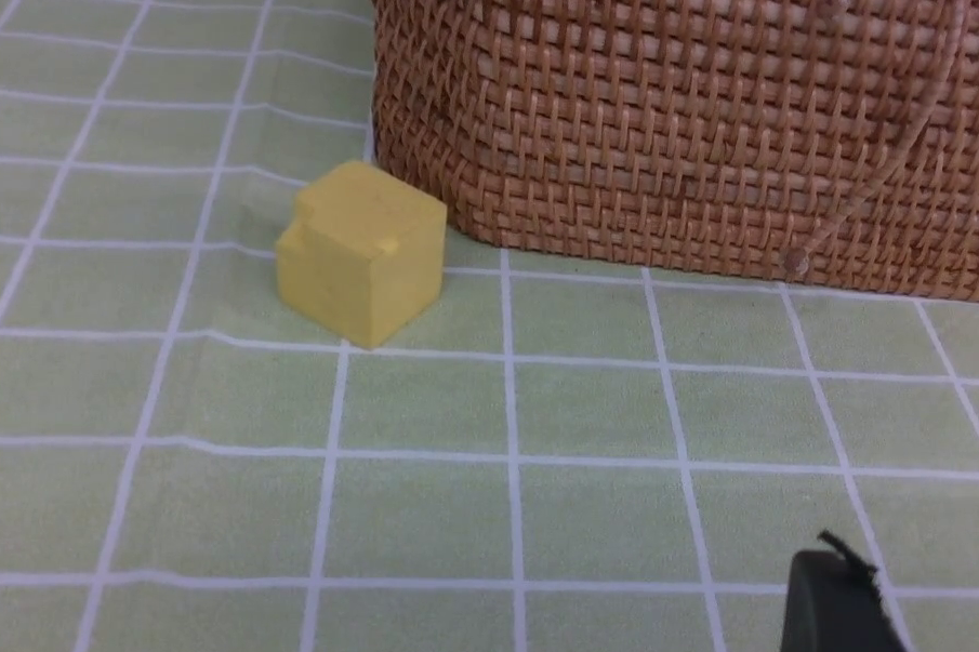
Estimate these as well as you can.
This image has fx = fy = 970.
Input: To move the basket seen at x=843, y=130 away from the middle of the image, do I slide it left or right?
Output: right
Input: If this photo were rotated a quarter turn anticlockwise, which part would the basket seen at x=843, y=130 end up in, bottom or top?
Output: top
